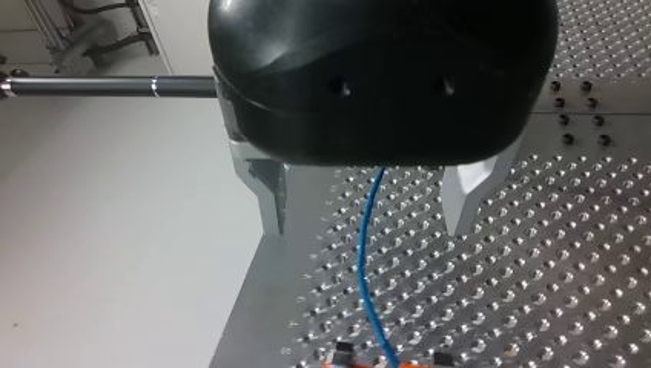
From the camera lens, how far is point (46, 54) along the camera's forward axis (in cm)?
208.0

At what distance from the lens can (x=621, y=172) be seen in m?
0.394

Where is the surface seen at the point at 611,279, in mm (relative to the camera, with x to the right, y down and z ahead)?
(193, 56, 321)

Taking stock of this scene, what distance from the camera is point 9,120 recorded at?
2.000 metres

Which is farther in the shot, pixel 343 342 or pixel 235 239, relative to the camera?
pixel 235 239

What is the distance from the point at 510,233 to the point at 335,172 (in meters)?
0.163

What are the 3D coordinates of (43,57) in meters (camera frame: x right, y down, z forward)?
(-1.321, -0.650, 2.151)

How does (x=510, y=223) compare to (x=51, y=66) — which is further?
(x=51, y=66)

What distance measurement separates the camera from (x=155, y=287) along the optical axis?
50.03 inches

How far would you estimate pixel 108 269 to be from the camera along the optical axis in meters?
1.337

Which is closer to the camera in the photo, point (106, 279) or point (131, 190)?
point (106, 279)

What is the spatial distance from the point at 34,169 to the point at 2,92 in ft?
3.826

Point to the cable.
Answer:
[363,261]

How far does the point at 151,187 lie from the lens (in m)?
1.575

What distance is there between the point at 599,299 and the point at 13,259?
1575 millimetres

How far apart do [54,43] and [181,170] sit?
91.6 cm

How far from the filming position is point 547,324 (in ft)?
0.987

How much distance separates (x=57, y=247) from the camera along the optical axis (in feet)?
4.660
